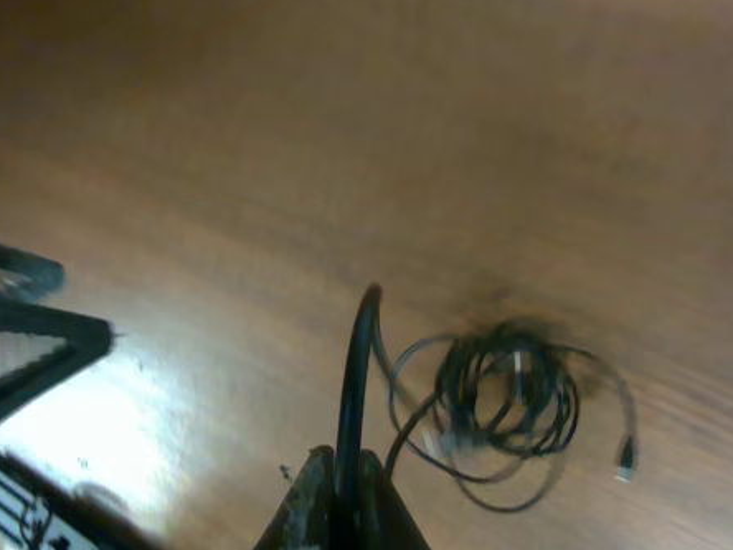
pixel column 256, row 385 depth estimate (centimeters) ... 47.4
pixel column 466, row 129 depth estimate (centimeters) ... 43.6
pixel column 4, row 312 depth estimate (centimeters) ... 18.3
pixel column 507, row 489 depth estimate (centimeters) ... 40.6
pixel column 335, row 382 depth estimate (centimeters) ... 45.3
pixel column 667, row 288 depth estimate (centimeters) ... 38.5
